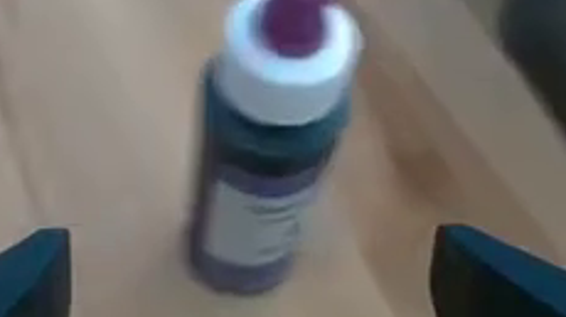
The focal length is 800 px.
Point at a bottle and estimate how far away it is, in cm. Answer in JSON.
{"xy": [279, 74], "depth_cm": 15.9}
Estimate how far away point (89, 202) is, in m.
0.248
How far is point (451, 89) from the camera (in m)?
0.282
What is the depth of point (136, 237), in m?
0.242
